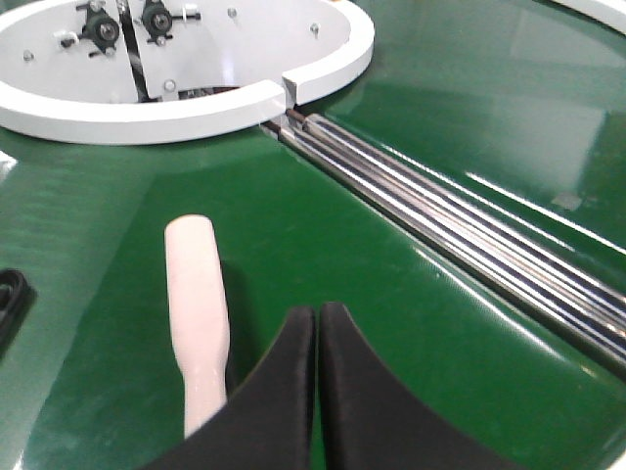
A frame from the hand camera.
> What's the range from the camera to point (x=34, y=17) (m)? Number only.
0.831
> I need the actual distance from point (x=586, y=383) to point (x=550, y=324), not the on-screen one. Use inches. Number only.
2.2
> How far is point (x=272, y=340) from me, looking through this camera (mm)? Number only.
374
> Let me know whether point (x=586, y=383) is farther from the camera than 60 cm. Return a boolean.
False
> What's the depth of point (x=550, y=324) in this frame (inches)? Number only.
15.4
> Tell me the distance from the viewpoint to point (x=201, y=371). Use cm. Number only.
28.1
